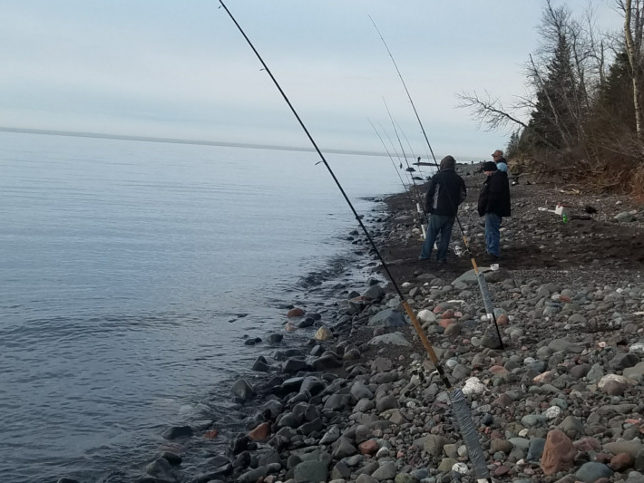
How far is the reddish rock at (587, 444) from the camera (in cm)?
391.2
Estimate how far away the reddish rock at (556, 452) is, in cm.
379.5
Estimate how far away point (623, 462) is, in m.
3.61
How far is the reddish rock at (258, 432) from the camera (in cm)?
582.8
